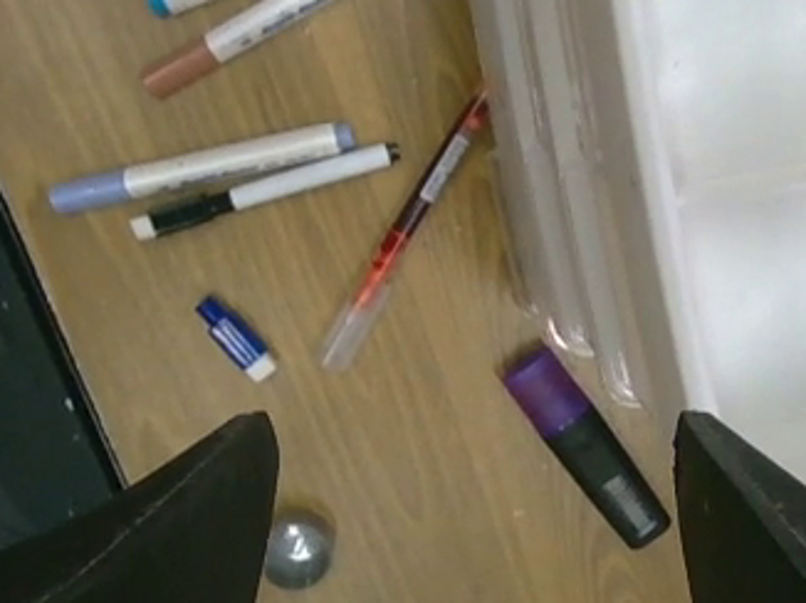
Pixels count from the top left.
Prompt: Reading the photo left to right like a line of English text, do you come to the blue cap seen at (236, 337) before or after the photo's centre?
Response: before

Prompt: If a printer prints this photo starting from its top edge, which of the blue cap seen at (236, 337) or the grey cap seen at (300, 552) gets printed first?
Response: the blue cap

